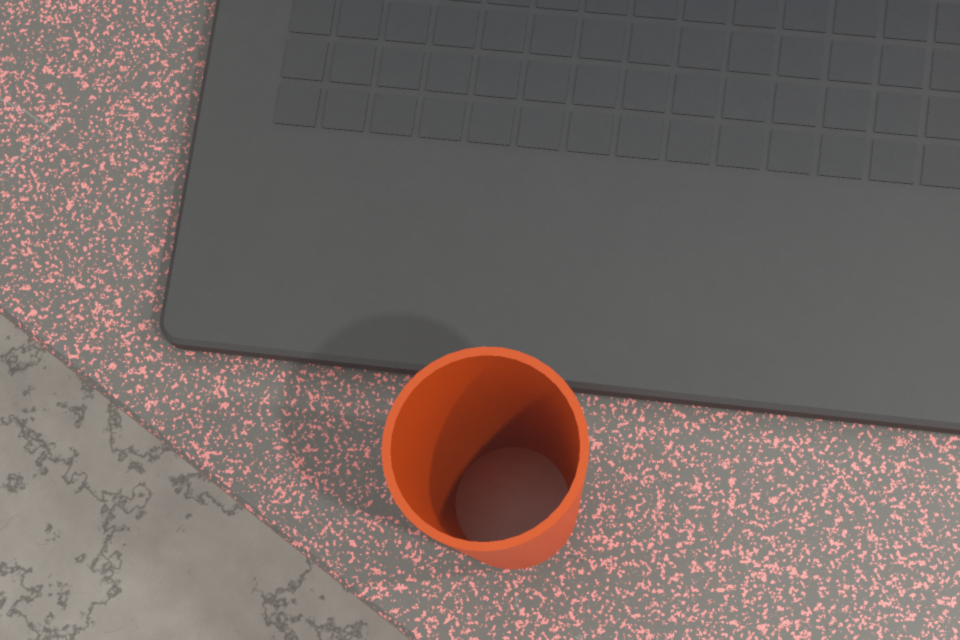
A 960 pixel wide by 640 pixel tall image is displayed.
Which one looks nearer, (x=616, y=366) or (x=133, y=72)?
(x=616, y=366)

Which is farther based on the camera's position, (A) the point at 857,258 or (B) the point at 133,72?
(B) the point at 133,72

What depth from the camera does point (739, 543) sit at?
85.9 centimetres

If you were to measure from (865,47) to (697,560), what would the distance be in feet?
0.67

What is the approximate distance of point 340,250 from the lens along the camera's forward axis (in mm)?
893

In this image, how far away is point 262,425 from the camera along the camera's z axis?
2.922 ft

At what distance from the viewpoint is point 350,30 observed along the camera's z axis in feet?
3.00

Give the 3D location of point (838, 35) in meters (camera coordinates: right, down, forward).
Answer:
(0.136, -0.108, 0.894)

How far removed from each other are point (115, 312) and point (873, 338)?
289 mm

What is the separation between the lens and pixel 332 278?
2.921 ft

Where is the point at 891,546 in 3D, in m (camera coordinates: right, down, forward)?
(0.149, 0.082, 0.853)

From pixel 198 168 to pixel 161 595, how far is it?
752mm

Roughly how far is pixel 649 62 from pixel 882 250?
0.376 ft

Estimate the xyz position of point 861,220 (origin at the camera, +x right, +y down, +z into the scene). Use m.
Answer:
(0.142, -0.037, 0.874)

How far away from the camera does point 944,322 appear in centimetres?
86.1

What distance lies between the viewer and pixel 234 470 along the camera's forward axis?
2.910 ft

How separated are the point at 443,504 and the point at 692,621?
100mm

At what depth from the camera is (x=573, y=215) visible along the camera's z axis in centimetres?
88.7

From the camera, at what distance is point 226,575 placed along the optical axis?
1.61 metres

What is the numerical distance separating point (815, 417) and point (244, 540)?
0.81 metres
